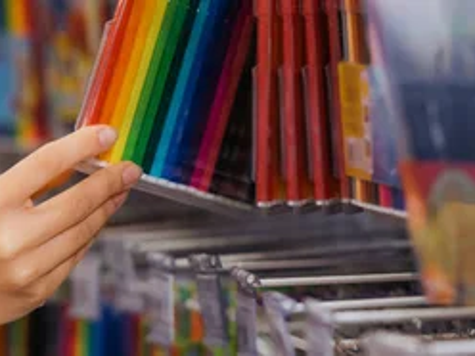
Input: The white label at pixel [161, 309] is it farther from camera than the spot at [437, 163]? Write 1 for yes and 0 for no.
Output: 1
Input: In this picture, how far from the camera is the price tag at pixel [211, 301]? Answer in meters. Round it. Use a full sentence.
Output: From where the picture was taken, the price tag at pixel [211, 301] is about 0.93 m away.
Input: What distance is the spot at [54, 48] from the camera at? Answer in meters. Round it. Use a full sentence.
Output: Seen from the camera, the spot at [54, 48] lies at a depth of 1.20 m.
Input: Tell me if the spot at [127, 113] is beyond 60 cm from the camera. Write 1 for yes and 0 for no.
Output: 1
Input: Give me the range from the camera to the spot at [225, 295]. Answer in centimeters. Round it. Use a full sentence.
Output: The camera sees the spot at [225, 295] at a depth of 93 cm.
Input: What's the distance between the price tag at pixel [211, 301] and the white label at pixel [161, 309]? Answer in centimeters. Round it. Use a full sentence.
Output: The segment joining the price tag at pixel [211, 301] and the white label at pixel [161, 309] has a length of 9 cm.
